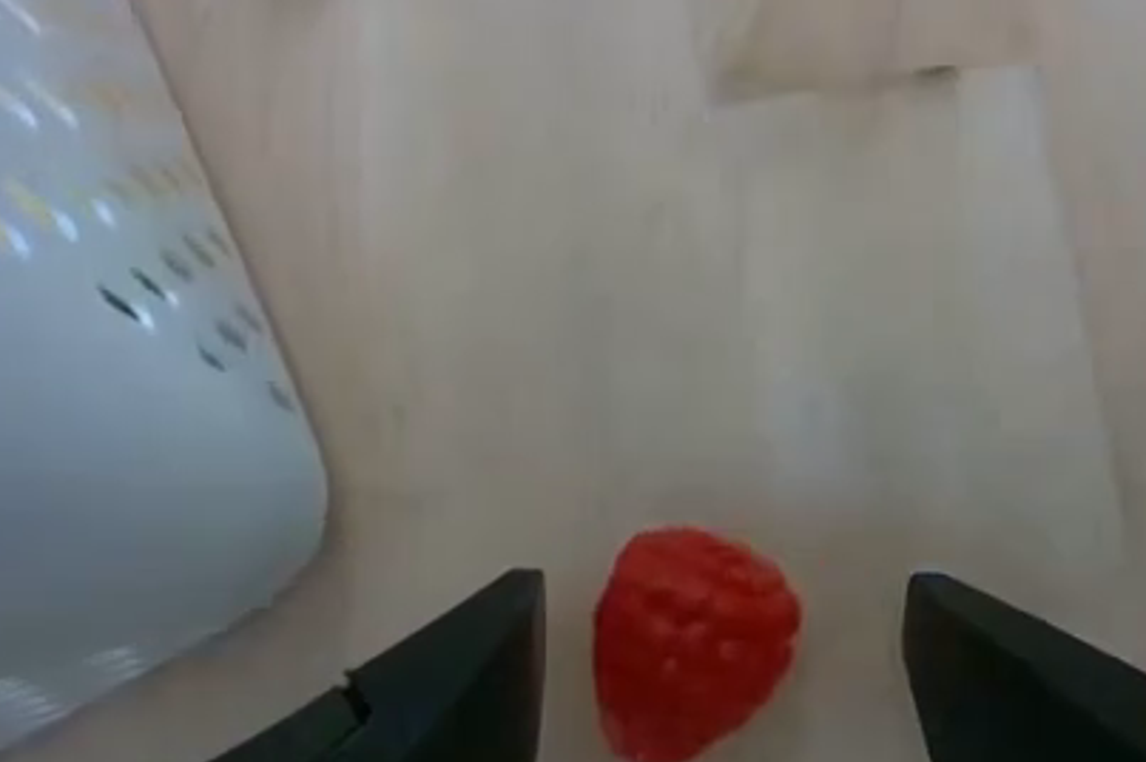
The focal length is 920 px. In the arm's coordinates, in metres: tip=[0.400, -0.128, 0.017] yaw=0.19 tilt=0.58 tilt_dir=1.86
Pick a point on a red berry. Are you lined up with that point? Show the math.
Red berry: at (698, 621)
Spot straight below the gripper: (728, 617)
Gap right in the picture ≈ -0.004 m
Gap up in the picture ≈ 0.000 m
Picture right, in the arm's axes = (cos(yaw), sin(yaw)) = (cos(0.19), sin(0.19)) = (0.982, 0.189)
Picture up, in the arm's axes = (-sin(yaw), cos(yaw)) = (-0.189, 0.982)
Move = gap right × picture right + gap up × picture up = -0.004 × (0.982, 0.189) + 0.000 × (-0.189, 0.982) = (-0.004, -0.001) m
Target = tip + move = (0.400, -0.128) + (-0.004, -0.001) = (0.396, -0.129) m
Length of the move = √((-0.004)² + (-0.001)²) = 0.004 m
Lined up (within 0.02 m)? 0.004 < 0.02, so yes
